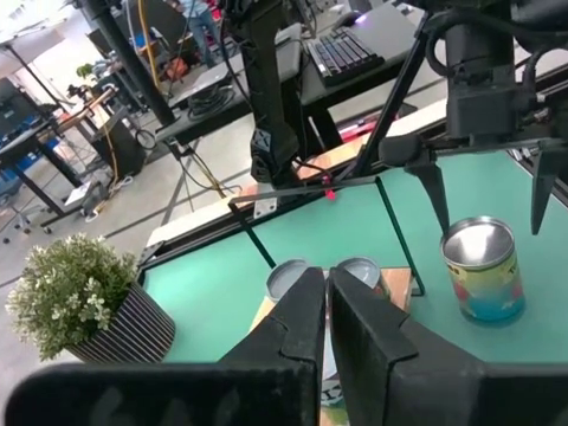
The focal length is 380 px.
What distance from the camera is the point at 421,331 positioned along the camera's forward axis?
0.067 meters

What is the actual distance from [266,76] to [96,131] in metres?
4.494

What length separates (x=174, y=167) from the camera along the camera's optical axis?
4004 mm

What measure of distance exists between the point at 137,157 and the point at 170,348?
13.942ft

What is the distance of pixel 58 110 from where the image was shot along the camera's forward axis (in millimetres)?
4540

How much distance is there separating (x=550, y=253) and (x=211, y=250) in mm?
566

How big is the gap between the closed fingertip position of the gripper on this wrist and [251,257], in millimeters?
587

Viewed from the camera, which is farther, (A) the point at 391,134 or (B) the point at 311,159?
(B) the point at 311,159

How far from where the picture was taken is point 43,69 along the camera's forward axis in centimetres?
455.6

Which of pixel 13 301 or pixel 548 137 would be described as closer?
pixel 548 137

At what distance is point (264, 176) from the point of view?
69.9cm

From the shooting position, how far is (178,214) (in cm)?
311.7

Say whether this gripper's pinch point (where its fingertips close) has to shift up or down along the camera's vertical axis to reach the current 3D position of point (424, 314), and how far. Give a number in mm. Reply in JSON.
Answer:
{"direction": "down", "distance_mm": 98}

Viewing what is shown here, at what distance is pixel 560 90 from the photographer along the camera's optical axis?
612 mm

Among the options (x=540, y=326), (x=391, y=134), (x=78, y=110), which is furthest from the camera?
(x=78, y=110)

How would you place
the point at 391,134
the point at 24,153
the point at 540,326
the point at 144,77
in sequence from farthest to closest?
1. the point at 24,153
2. the point at 144,77
3. the point at 391,134
4. the point at 540,326

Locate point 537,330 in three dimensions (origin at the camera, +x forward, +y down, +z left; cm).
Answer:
(36.7, 11.5, -24.9)

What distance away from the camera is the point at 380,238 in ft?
1.873

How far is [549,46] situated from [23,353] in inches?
127.67

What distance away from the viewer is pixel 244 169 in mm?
2967

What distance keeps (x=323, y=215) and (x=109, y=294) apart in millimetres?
361

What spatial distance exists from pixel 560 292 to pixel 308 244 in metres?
0.356

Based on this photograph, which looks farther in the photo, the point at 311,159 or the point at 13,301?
the point at 311,159

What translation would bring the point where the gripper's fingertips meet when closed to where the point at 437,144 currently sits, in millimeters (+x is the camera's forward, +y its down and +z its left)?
(251, -85, -133)

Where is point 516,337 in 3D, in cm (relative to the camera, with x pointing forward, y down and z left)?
(37.2, 12.4, -23.1)

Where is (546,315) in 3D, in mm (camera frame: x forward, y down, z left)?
(374, 102, -262)

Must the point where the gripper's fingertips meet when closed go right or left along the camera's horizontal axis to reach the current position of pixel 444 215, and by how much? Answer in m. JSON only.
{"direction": "right", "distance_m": 0.144}
